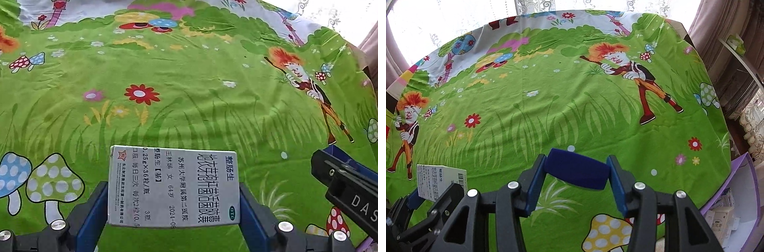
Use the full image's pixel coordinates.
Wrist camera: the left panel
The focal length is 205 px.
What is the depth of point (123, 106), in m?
0.22
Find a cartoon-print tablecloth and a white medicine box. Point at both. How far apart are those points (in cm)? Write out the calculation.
Cartoon-print tablecloth: at (174, 73), depth: about 27.4 cm
White medicine box: at (174, 185), depth: about 9.6 cm
Gap across the image: about 10.4 cm
Depth gap = 27.4 - 9.6 = 17.8 cm
Straight-line distance = sqrt(gap across the image^2 + depth gap^2) = sqrt(10.4^2 + 17.8^2) = 20.6 cm
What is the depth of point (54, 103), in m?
0.21
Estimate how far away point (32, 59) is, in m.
0.24
